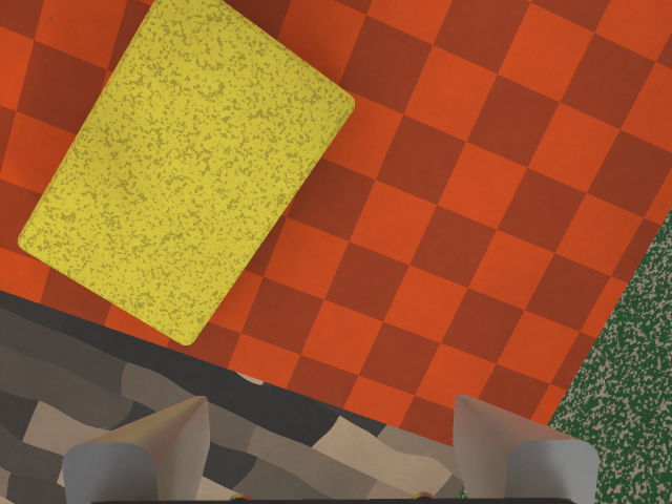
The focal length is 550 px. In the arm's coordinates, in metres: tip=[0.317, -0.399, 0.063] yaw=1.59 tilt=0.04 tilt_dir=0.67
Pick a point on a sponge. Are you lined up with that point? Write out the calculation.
Sponge: at (185, 164)
Spot straight below the gripper: (326, 310)
Gap right in the picture ≈ -0.048 m
Gap up in the picture ≈ 0.066 m
Picture right, in the arm's axes = (cos(yaw), sin(yaw)) = (cos(1.59), sin(1.59)) = (-0.019, 1.000)
Picture up, in the arm's axes = (-sin(yaw), cos(yaw)) = (-1.000, -0.019)
Move = gap right × picture right + gap up × picture up = -0.048 × (-0.019, 1.000) + 0.066 × (-1.000, -0.019) = (-0.065, -0.049) m
New position = tip + move = (0.317, -0.399) + (-0.065, -0.049) = (0.252, -0.448) m
Distance to move = √((-0.065)² + (-0.049)²) = 0.081 m
Lined up (within 0.02 m)? 0.081 ≥ 0.02, so no
